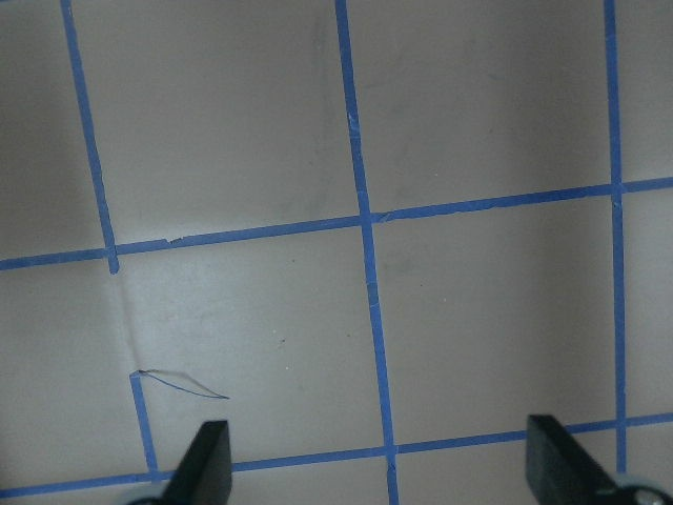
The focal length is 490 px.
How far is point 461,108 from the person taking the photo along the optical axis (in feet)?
1.470

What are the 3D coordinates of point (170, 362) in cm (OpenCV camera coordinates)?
(-16.8, 11.0, 48.9)

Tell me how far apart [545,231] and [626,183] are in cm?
8.7

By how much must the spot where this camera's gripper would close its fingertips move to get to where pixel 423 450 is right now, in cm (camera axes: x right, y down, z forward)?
(7.6, 14.8, 34.6)

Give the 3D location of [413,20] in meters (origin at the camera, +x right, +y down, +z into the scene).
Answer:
(0.067, -0.207, 0.435)

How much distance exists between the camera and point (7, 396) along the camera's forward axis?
49.5cm

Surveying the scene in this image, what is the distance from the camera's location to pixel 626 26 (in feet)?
1.431

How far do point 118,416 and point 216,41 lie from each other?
1.243 feet

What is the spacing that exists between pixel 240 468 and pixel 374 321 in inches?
8.30

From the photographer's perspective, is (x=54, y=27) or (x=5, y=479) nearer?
(x=54, y=27)

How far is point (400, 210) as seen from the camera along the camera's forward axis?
1.521 feet

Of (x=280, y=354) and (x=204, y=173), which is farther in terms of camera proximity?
(x=280, y=354)

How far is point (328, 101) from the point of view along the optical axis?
44.7 cm

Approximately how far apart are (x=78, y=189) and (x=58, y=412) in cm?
23.0

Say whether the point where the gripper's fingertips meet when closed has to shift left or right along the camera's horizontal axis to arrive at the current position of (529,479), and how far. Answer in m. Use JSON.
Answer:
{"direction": "right", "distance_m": 0.044}

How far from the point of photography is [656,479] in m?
0.513

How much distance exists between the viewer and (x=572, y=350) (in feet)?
1.599

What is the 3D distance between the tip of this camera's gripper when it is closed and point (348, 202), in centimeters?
32.0

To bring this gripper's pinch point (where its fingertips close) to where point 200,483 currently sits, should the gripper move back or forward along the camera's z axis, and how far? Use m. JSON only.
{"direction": "back", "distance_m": 0.046}

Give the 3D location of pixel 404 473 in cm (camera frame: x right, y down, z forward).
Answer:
(6.8, 23.1, 51.0)

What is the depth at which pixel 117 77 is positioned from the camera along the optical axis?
443 millimetres

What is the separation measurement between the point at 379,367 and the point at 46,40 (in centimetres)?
43.4

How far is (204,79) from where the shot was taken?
44.3cm

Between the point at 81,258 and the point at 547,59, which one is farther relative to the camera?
the point at 81,258

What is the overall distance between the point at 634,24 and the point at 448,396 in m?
0.387
